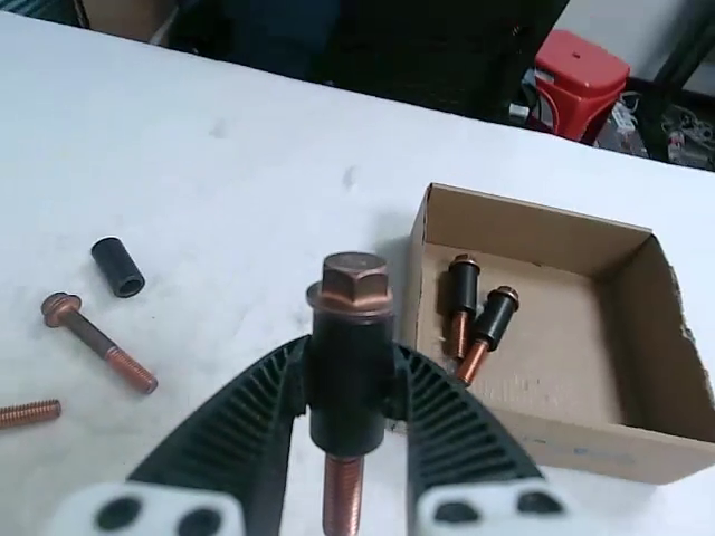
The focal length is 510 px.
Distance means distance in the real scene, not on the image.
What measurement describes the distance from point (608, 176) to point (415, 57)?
0.877ft

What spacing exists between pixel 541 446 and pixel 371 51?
0.460m

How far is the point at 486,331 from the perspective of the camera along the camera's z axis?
0.290m

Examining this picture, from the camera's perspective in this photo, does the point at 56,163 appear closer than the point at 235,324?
No

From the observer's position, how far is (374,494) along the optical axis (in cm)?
23.9

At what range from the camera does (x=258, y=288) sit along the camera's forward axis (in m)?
0.303

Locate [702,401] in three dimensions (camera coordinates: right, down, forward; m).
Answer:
(0.177, 0.072, 0.257)

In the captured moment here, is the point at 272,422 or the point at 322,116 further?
the point at 322,116

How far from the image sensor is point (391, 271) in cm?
32.5

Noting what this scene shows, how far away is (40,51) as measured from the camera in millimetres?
425

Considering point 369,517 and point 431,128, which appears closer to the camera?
point 369,517

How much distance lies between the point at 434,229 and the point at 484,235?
0.034 meters

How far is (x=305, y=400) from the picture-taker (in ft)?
0.402

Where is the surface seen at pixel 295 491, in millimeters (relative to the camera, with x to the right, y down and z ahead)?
(-26, 108, 237)

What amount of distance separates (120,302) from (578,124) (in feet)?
3.204

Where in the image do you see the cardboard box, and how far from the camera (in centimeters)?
(637,437), 23.0 centimeters

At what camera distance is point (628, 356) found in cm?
31.3

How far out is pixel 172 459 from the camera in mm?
86
